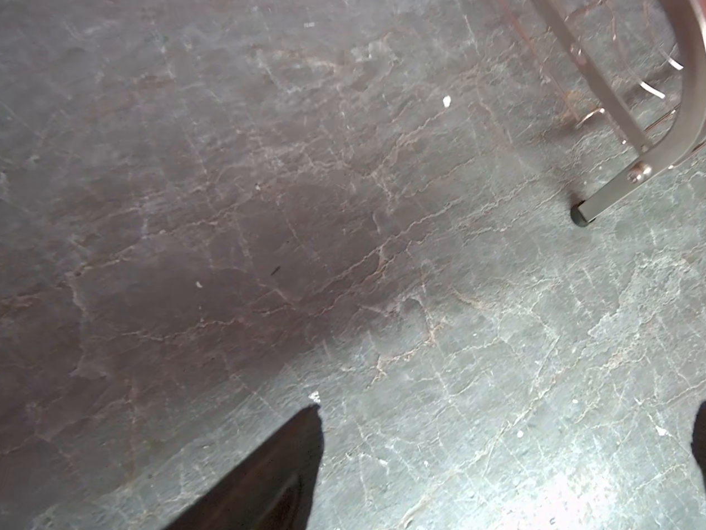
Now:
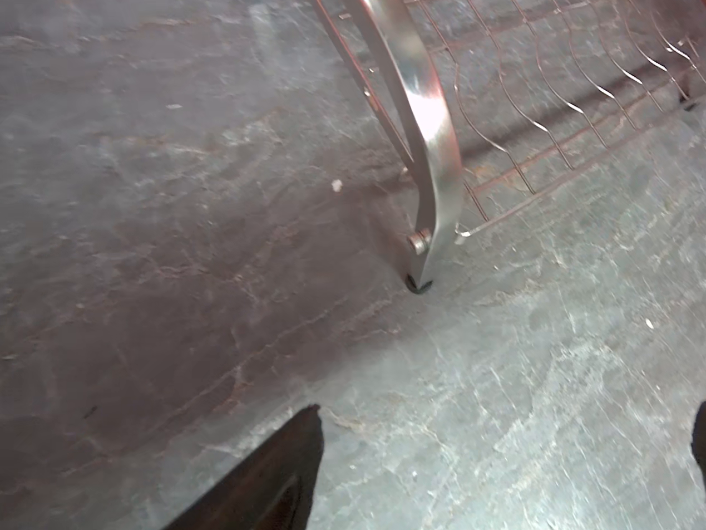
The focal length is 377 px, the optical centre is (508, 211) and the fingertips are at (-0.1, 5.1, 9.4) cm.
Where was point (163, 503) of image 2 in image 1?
[335, 345]
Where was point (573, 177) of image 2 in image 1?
[656, 107]
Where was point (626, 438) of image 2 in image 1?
[701, 338]
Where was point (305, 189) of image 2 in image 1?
[421, 103]
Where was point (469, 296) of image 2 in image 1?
[562, 205]
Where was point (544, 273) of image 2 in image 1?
[628, 191]
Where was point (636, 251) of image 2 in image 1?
out of view
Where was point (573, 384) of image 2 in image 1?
[654, 288]
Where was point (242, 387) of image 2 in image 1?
[385, 263]
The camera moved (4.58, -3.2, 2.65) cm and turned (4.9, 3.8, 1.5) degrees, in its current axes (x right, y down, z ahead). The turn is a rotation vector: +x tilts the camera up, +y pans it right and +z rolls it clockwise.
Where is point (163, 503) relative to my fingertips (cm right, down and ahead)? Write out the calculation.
In image 1: (335, 345)
Lens distortion: small
With the camera's turn undone = (335, 345) rotated by (-4.9, -3.8, -1.5) degrees = (301, 393)
Disparity in x = 301 − 163 = 138 px
Pixels from centre = 301 − 508 = -207 px
Depth = (focal length × move right − pixels from centre × move ahead) ÷ disparity = (377 × 4.58 − (-207) × 2.65) ÷ 138 = (1726.66 − (-548.55)) ÷ 138 = 2275.21 ÷ 138 = 16.5 cm
Right of the camera ≈ -15.2 cm
Down from the camera ≈ 12.0 cm
Offset = (right, down, depth) − fingertips = (-15.2, 12.0, 16.5) − (-0.1, 5.1, 9.4) = (-15.1, 6.9, 7.1) cm
Between the fingers? no
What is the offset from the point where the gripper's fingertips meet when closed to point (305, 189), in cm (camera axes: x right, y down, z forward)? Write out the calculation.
In image 1: (421, 103)
Lens distortion: small
With the camera's turn undone = (421, 103) rotated by (-4.9, -3.8, -1.5) degrees = (394, 138)
Disparity in x = 394 − 305 = 89 px
Pixels from centre = 394 − 508 = -114 px
Depth = (focal length × move right − pixels from centre × move ahead) ÷ disparity = (377 × 4.58 − (-114) × 2.65) ÷ 89 = (1726.66 − (-302.1)) ÷ 89 = 2028.76 ÷ 89 = 22.8 cm
Right of the camera = (x − centre x) × depth ÷ focal length = (305 − 508) × 22.8 ÷ 377 = -12.3 cm
Down from the camera = (y − centre y) × depth ÷ focal length = (189 − 211) × 22.8 ÷ 377 = -1.3 cm
Offset = (right, down, depth) − fingertips = (-12.3, -1.3, 22.8) − (-0.1, 5.1, 9.4) = (-12.2, -6.4, 13.4) cm
Between the fingers? no
